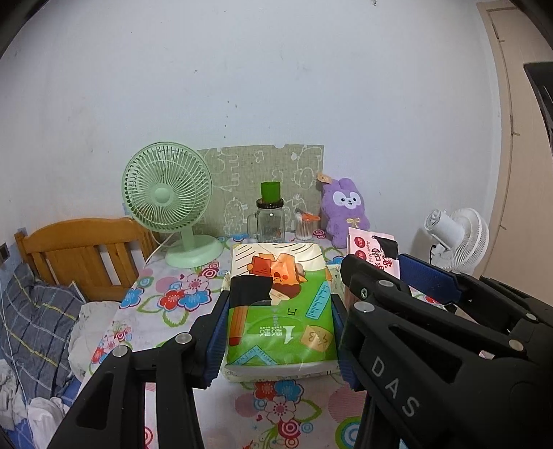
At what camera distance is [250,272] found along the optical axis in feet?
0.378

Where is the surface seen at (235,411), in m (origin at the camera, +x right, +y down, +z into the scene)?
(-0.056, 0.245, 0.212)

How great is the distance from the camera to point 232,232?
73.5cm

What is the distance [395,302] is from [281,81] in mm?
685

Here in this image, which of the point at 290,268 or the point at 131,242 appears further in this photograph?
the point at 131,242

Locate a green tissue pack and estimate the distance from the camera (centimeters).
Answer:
(280,311), 10.0 centimeters

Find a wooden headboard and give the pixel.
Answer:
(81,253)

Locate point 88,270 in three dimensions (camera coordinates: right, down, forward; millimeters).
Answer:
(-787, 176, 670)

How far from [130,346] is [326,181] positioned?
2.213ft

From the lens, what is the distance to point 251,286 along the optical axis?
4.32 inches

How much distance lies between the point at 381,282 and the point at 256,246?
71 mm

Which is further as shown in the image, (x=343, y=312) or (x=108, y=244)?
(x=108, y=244)

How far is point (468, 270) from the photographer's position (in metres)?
0.575

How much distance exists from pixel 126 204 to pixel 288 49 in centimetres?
63.3

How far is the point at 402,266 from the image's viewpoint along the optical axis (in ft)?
0.446

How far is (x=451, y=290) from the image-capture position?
0.308 ft

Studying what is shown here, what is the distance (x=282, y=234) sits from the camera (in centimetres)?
61.2

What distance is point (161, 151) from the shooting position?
40.6cm

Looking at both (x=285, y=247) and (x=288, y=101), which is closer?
(x=285, y=247)
